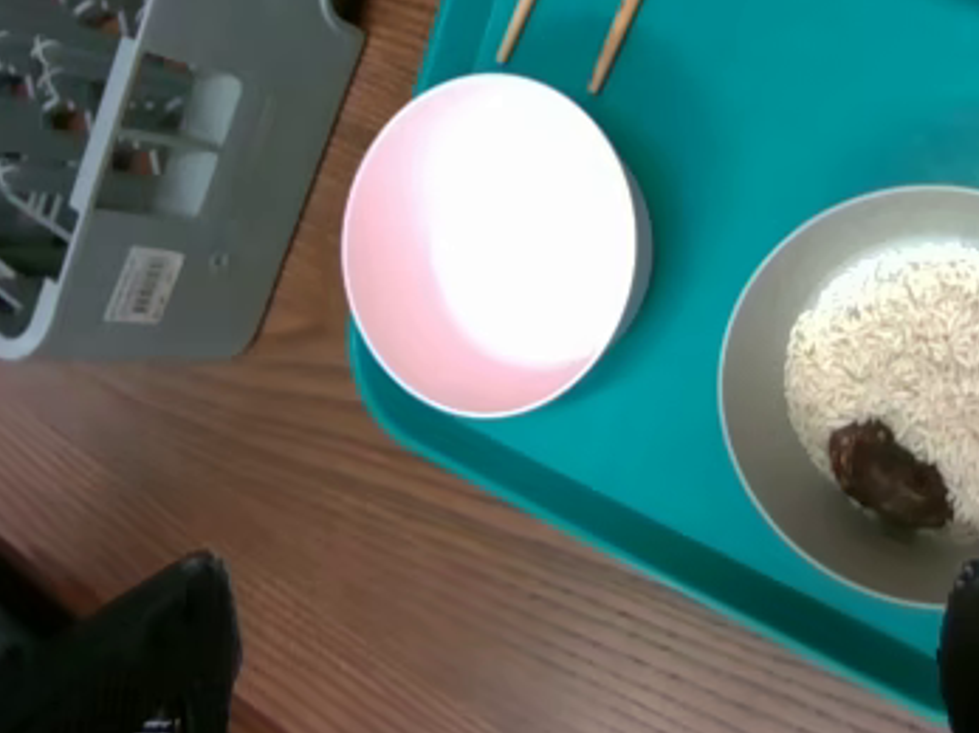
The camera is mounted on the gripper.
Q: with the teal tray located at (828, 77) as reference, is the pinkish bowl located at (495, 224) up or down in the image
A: down
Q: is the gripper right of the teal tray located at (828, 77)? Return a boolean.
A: false
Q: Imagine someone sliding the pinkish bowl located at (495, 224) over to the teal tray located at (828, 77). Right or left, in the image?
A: right
